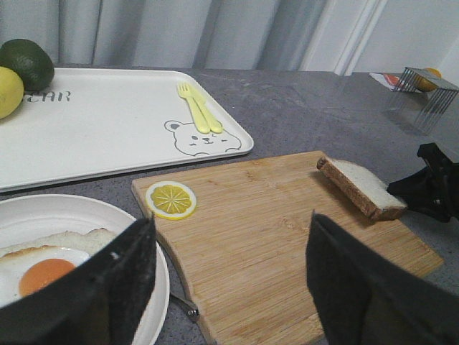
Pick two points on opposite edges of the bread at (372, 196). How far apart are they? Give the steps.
Real span ~ 11.7 cm
Edges: (332, 158), (395, 218)
Span in pixels = sqrt((395 - 332)**2 + (218 - 158)**2) = 87 px
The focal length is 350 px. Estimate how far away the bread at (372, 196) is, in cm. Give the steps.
Depth = focal length * real span / span in pixels = 350 * 11.7 / 87 = 47.1 cm
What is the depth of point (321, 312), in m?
0.101
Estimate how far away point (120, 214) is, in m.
0.350
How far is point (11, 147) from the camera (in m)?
0.415
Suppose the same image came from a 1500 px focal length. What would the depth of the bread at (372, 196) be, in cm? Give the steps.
Depth = focal length * real span / span in pixels = 1500 * 11.7 / 87 = 201.7 cm
